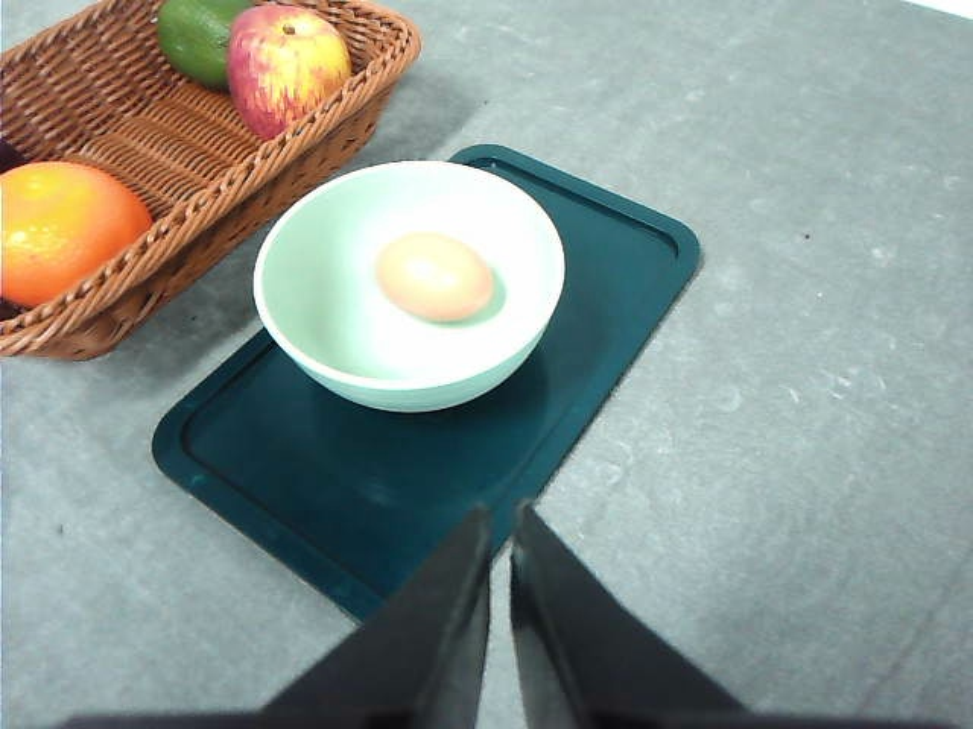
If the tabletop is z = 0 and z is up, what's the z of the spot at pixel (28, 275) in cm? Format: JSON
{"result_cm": 5.9}

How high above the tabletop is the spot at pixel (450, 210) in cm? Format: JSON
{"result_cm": 4.4}

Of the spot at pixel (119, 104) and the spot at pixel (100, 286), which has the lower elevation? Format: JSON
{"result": "spot at pixel (119, 104)"}

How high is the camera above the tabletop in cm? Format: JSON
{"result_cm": 28.6}

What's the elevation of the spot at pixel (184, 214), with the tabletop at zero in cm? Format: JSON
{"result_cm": 6.0}

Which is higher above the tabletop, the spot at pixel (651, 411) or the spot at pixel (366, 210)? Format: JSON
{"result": "spot at pixel (366, 210)"}

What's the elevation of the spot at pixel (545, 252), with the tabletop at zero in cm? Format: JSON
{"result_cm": 5.7}

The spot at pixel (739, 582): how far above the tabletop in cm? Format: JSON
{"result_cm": 0.0}

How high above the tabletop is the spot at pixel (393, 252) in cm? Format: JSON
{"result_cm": 3.1}

